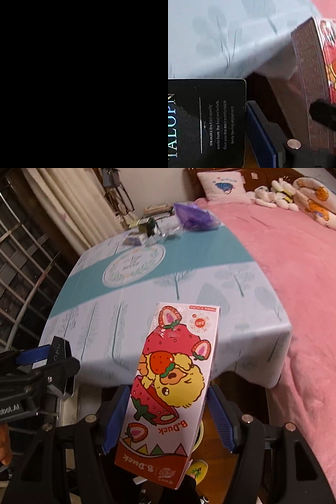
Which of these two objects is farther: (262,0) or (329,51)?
(262,0)

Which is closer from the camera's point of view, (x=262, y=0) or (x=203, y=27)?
(x=203, y=27)

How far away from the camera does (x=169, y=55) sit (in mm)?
226

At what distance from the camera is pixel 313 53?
166 mm

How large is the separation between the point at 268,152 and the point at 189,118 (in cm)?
5.2

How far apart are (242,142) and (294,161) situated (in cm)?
4.4

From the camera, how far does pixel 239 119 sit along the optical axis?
0.381ft

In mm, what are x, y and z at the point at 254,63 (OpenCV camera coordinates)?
(5, -35, 334)

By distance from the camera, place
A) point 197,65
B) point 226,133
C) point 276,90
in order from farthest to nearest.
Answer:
1. point 276,90
2. point 197,65
3. point 226,133

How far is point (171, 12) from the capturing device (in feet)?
0.795

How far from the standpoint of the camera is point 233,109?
116 mm

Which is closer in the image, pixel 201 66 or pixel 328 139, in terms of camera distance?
pixel 328 139

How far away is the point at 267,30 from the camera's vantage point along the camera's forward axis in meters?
0.292

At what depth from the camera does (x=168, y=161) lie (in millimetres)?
104

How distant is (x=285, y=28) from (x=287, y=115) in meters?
0.433

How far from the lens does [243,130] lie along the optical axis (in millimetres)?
116

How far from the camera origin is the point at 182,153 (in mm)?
107

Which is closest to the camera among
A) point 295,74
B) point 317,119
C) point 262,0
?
point 317,119

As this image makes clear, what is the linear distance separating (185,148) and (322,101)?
0.106 metres

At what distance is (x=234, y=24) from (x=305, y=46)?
136mm

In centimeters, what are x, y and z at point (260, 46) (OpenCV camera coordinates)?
(1.3, -5.4, 28.2)

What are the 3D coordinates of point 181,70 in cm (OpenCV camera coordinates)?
(-8.6, -1.6, 22.7)

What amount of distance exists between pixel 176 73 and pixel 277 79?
0.453 meters
